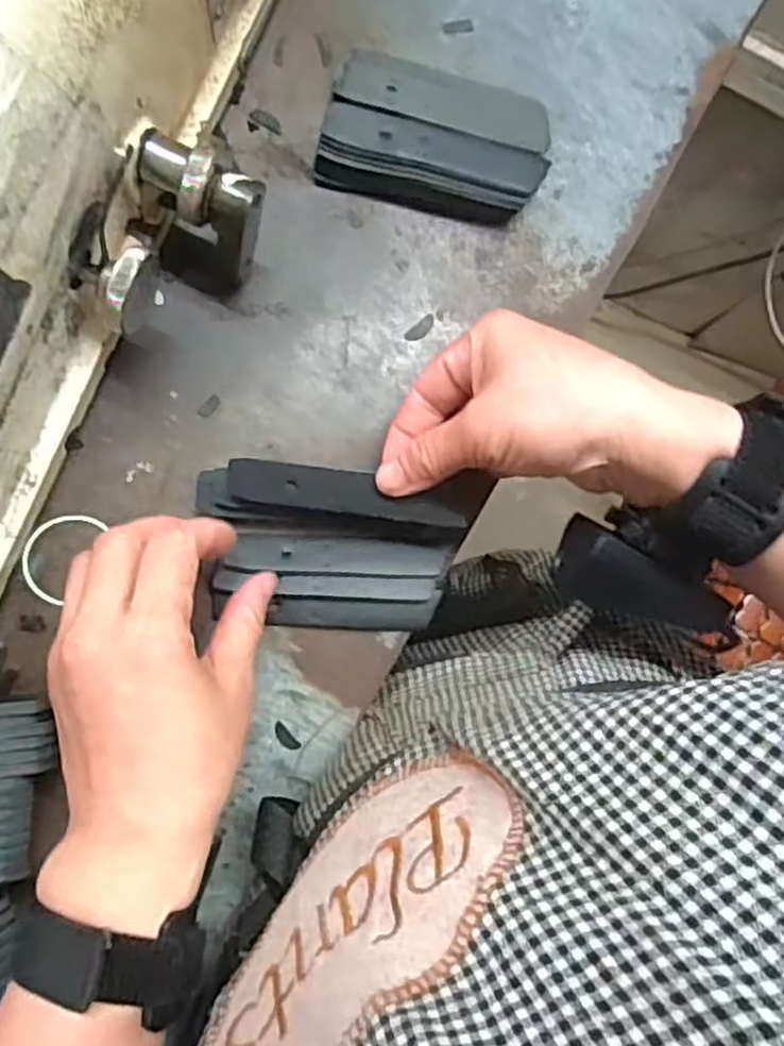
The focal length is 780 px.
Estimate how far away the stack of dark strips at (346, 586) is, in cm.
36.1
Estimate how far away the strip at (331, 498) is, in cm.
34.3
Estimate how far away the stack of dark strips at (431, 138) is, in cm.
36.7
